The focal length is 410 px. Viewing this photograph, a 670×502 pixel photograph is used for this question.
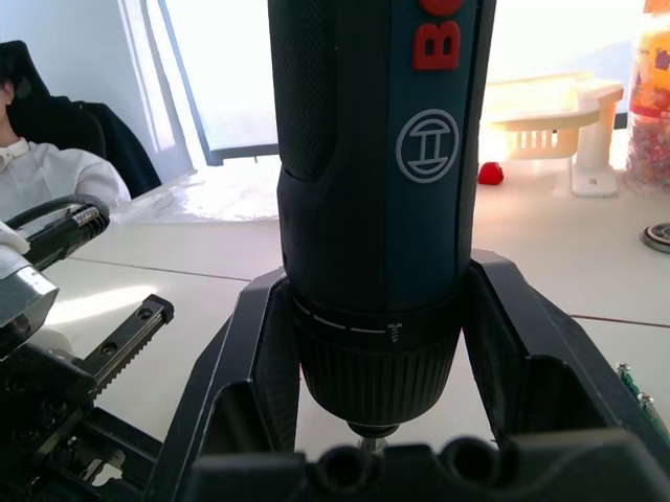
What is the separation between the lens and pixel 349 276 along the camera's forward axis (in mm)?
73

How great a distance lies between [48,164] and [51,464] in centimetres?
96.2

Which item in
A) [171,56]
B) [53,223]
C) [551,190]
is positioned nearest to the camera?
[53,223]

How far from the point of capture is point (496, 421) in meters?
0.072

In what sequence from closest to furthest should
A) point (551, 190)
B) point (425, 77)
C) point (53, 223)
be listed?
point (425, 77)
point (53, 223)
point (551, 190)

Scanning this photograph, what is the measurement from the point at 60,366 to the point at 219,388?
11.3 cm

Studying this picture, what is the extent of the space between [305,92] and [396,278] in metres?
0.035

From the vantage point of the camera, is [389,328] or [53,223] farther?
[53,223]

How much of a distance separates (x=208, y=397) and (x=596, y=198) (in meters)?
0.494

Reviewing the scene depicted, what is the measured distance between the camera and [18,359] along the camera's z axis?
13.1 centimetres

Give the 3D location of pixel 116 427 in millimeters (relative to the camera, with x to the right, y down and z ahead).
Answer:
(-85, 67, 150)

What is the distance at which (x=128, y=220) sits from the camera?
0.546m

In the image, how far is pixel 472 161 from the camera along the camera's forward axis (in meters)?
0.071

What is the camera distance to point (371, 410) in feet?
0.295

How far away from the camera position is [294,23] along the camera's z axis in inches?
2.42

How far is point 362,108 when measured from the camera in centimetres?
6.2

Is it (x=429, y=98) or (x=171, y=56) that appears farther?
(x=171, y=56)

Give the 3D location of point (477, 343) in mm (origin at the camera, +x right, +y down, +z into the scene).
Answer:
(28, 18, 79)

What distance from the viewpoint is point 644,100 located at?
1.199 ft

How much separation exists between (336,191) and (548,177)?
1.702 ft

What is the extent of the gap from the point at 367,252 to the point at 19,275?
0.370 ft

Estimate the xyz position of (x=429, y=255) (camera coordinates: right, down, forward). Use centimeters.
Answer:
(1.6, 0.1, 7.2)

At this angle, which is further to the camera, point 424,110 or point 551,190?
point 551,190
